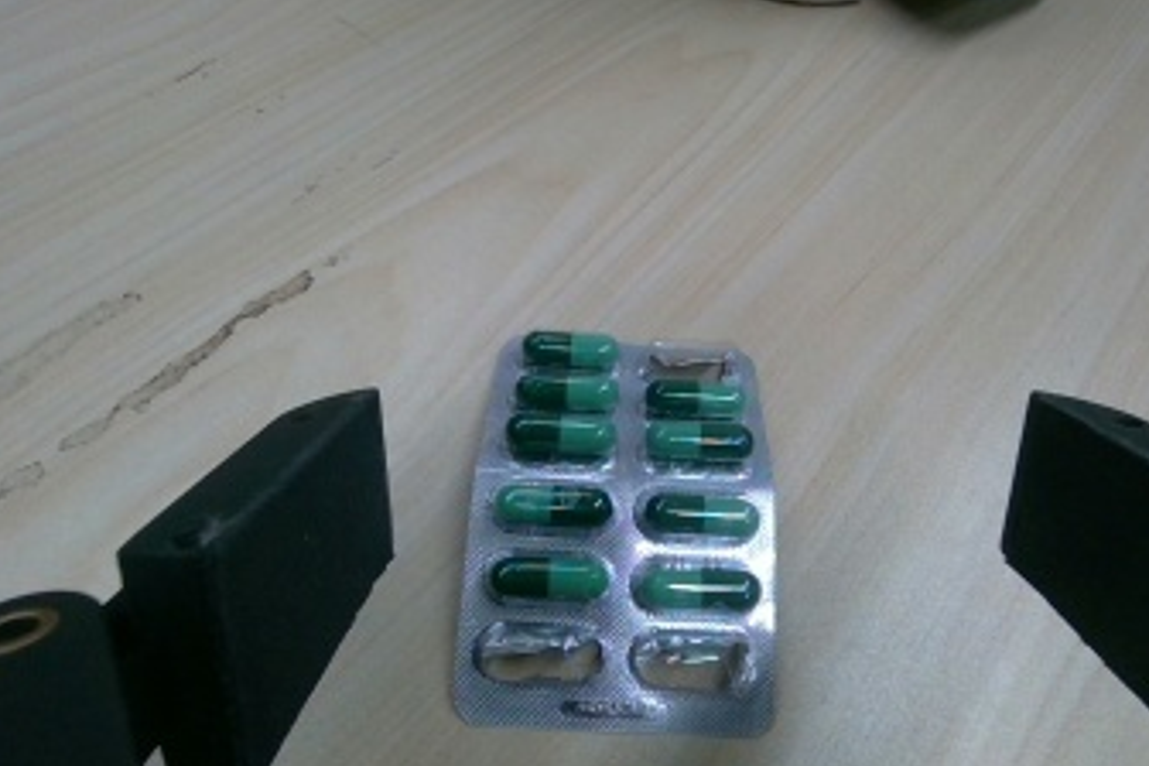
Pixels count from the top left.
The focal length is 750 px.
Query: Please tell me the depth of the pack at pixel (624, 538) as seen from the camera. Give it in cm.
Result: 13.9 cm
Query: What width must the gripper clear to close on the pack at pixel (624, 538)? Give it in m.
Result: 0.057 m
